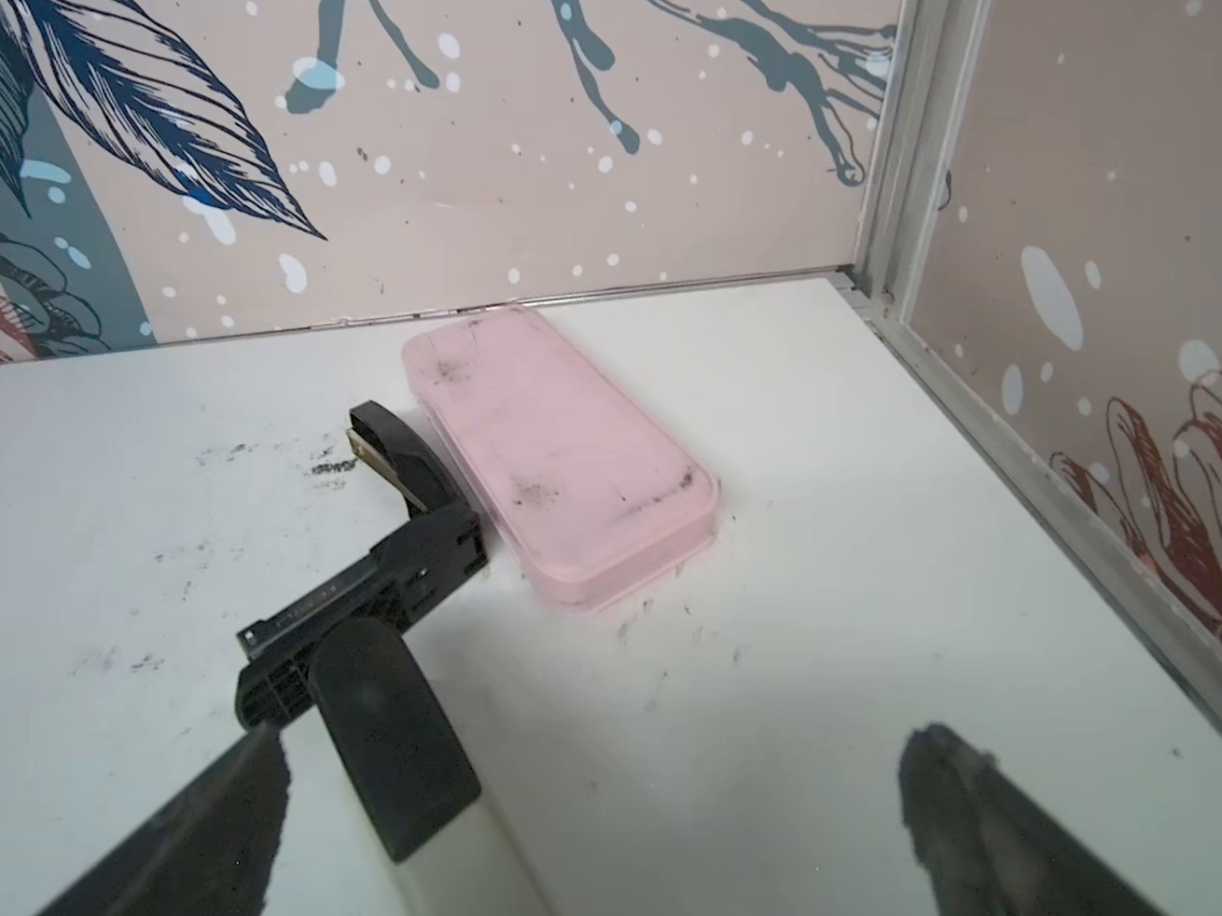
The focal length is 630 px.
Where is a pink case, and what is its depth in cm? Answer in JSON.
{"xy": [558, 447], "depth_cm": 29.3}
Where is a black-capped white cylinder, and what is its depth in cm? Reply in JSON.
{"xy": [385, 739], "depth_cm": 16.7}
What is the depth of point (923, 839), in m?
0.09
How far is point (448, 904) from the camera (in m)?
0.15
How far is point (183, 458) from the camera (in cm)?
34.6
